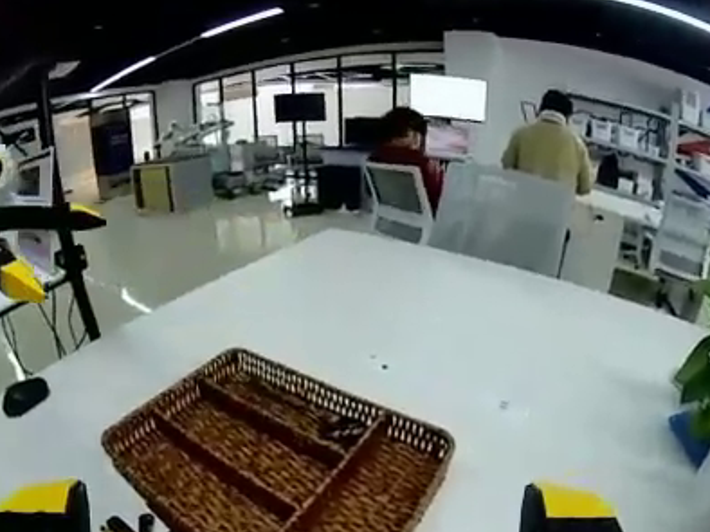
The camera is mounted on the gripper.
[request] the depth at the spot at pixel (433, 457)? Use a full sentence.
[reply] The depth of the spot at pixel (433, 457) is 0.41 m.
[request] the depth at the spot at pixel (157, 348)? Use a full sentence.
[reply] The depth of the spot at pixel (157, 348) is 0.62 m.
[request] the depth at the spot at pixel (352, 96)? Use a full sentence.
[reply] The depth of the spot at pixel (352, 96) is 6.04 m.
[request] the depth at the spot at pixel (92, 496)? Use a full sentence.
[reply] The depth of the spot at pixel (92, 496) is 0.31 m.
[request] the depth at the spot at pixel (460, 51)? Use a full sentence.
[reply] The depth of the spot at pixel (460, 51) is 4.82 m.
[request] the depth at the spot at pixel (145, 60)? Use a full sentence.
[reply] The depth of the spot at pixel (145, 60) is 4.95 m.
